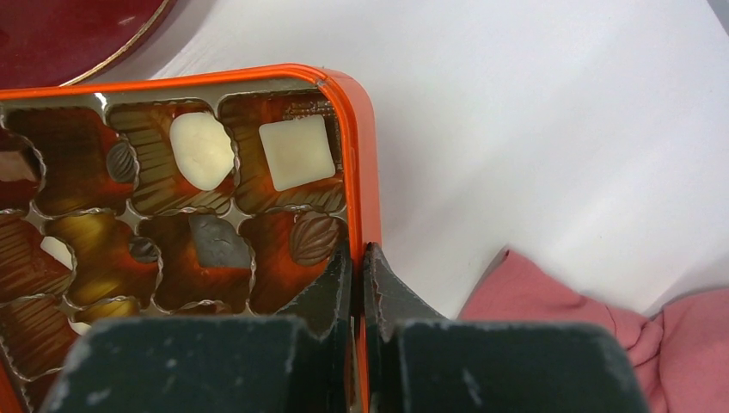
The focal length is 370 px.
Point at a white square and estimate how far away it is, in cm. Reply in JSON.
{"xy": [295, 141], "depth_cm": 15.9}
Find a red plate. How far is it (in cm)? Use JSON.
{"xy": [67, 38], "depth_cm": 22.5}
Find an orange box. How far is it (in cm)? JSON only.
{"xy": [338, 86], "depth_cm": 12.3}
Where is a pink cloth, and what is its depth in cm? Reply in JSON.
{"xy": [674, 344], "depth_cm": 28.5}
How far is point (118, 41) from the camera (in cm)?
22.9
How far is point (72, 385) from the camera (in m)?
0.031
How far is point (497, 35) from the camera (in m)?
0.268
